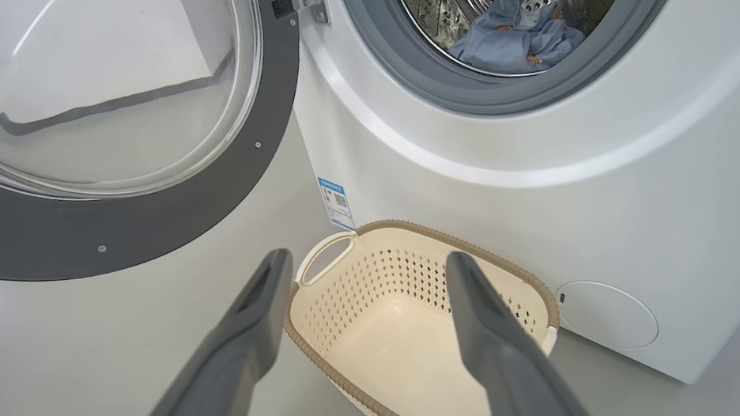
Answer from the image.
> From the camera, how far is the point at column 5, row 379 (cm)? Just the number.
57.7
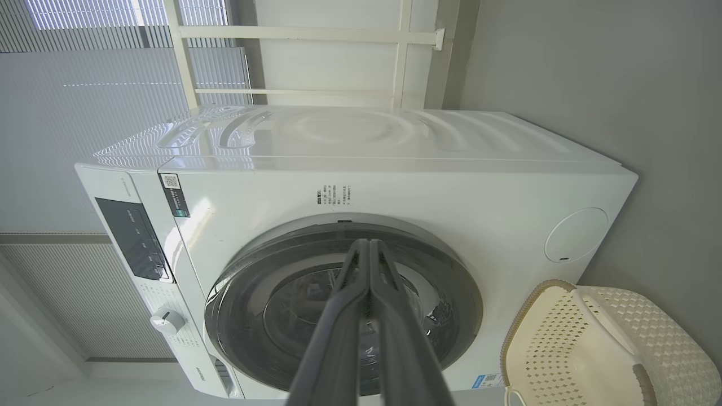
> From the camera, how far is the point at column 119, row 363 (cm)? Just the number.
174.9
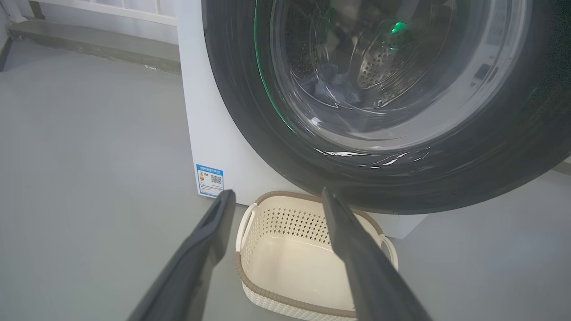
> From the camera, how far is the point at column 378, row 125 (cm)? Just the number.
39.3
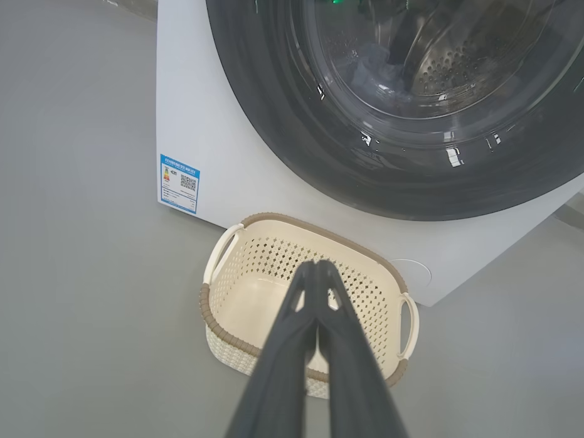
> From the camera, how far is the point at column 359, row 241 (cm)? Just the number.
50.9
